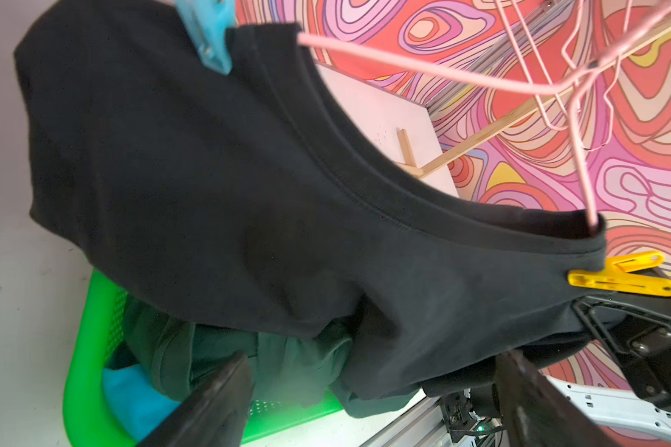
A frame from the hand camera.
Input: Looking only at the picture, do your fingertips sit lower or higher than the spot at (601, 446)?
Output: Higher.
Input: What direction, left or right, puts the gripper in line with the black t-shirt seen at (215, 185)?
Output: Left.
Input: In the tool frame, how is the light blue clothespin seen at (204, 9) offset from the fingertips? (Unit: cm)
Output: Left by 6.4 centimeters / up by 10.2 centimeters / forward by 6.6 centimeters.
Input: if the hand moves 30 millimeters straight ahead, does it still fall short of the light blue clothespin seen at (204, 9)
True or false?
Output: True.
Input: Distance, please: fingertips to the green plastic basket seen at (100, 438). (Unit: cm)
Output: 24.1 centimeters.
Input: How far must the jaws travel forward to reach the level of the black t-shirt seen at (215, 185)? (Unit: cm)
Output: 7.4 centimeters.
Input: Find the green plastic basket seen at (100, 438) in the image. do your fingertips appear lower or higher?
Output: Higher.
